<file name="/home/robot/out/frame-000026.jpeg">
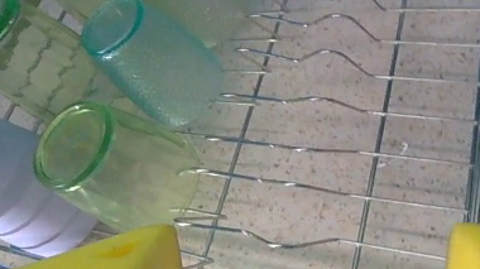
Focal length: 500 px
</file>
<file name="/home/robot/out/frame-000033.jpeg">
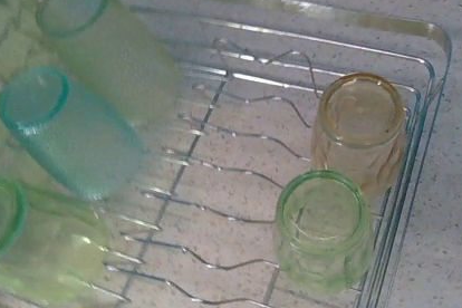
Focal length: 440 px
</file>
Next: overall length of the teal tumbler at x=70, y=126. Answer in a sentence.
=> My estimate is 0.113 m.
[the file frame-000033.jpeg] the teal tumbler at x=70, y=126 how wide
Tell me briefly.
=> 0.067 m or so.
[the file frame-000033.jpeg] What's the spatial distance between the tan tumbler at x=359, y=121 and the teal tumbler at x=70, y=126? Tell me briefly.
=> Somewhere around 0.201 m.
